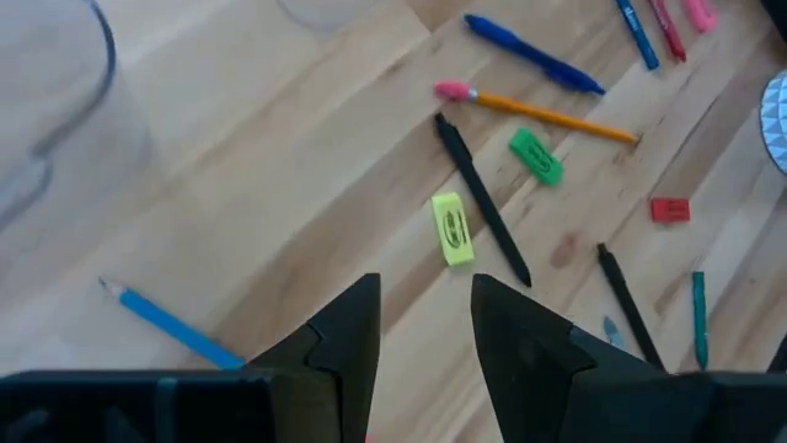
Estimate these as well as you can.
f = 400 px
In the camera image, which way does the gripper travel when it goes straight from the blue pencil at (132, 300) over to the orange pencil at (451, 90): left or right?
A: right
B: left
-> A: right
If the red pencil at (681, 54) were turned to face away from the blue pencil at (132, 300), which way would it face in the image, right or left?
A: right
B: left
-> A: right
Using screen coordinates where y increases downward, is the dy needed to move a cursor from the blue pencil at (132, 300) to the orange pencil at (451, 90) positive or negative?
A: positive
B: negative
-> B: negative
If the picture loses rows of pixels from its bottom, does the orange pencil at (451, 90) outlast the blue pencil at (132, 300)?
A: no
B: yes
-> B: yes
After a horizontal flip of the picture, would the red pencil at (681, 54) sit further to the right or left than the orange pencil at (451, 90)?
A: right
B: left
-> B: left
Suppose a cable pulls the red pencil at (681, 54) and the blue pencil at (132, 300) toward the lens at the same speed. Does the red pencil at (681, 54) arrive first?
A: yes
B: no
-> B: no
